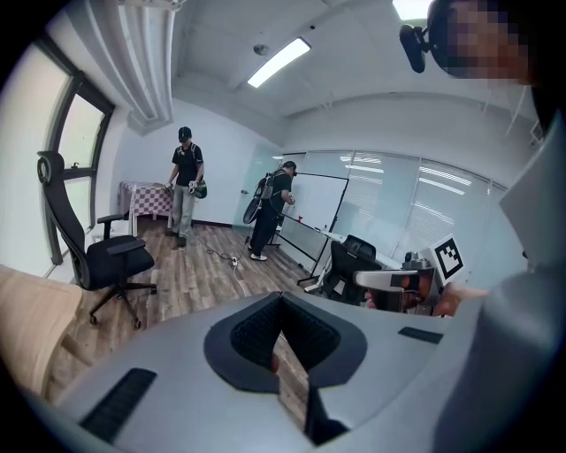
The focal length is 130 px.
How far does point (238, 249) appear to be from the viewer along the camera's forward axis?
2431 millimetres

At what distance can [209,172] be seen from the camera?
2559 millimetres

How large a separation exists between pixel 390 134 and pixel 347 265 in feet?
6.967

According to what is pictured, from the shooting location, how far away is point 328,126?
2332mm

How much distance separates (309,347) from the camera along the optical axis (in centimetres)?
6.8

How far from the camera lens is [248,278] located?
1.715 metres

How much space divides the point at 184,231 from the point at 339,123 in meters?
3.477

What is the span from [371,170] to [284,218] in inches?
74.83

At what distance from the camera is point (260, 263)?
2195 mm

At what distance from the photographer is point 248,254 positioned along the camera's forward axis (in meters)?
2.350

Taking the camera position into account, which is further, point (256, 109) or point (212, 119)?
point (256, 109)

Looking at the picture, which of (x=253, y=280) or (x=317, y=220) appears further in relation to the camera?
(x=317, y=220)

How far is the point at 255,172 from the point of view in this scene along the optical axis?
125.39 inches

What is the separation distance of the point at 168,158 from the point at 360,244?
10.859 feet

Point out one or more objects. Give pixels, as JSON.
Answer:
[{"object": "long ceiling lamp", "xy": [279, 63]}]

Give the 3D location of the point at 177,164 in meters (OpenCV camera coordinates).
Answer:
(-1.559, -0.956, 1.634)

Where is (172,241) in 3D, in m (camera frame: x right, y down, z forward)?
(-1.725, 0.235, 1.819)

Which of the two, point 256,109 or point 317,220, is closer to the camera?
point 317,220
